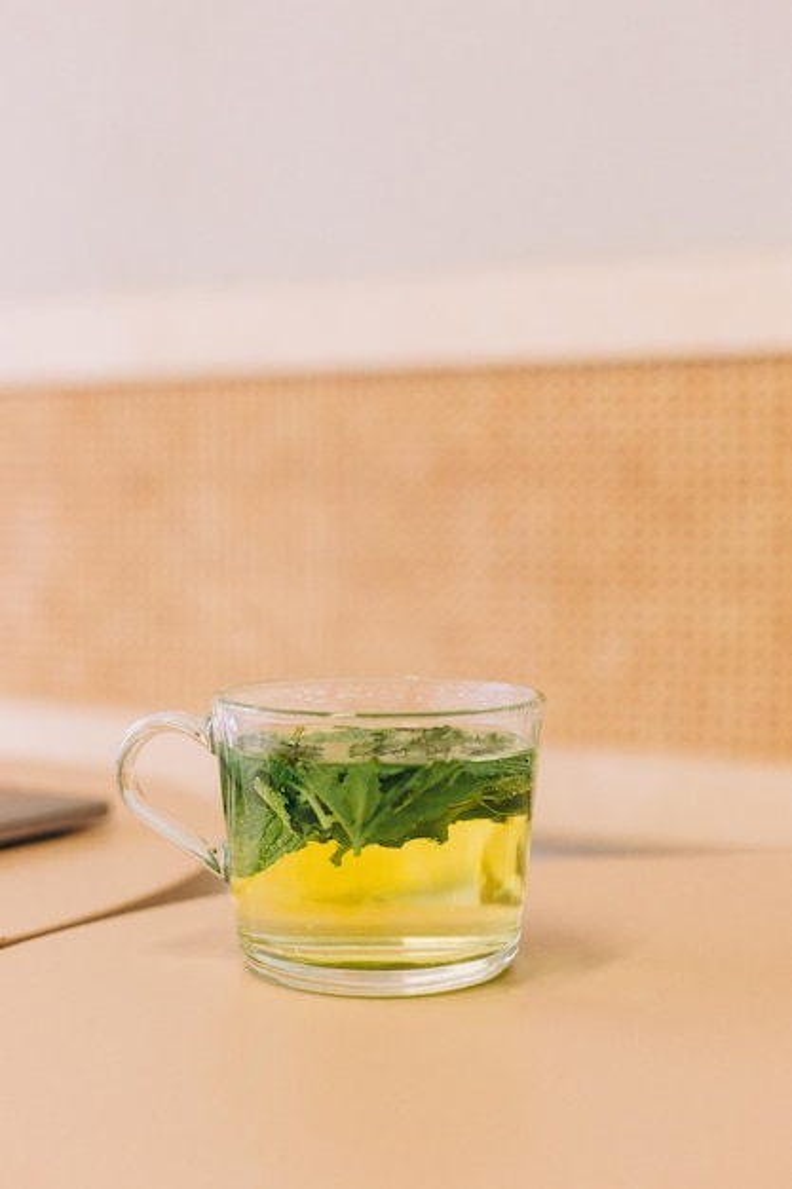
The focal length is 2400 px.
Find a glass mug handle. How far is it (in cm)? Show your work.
Position in the image: (141, 798)
Opposite edges: (147, 715), (221, 878)
Size in the image = √((221 - 147)² + (878 - 715)²) = 179 px
Real size ≈ 5.1 cm
Distance from the camera = focal length · real size / size in the image = 2400 · 5.1 / 179 = 68.4 cm
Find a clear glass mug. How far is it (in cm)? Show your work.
Position in the image: (365, 827)
Opposite edges: (118, 758), (525, 868)
Size in the image = √((525 - 118)² + (868 - 758)²) = 422 px
Real size ≈ 11.1 cm
Distance from the camera = focal length · real size / size in the image = 2400 · 11.1 / 422 = 63.1 cm
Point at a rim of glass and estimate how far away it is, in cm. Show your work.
Position in the image: (496, 705)
Opposite edges: (215, 698), (546, 698)
Size in the image = 546 - 215 = 331 px
Real size ≈ 9.1 cm
Distance from the camera = focal length · real size / size in the image = 2400 · 9.1 / 331 = 66.0 cm
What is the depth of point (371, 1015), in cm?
61.8
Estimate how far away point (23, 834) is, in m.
0.829
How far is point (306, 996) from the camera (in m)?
0.633
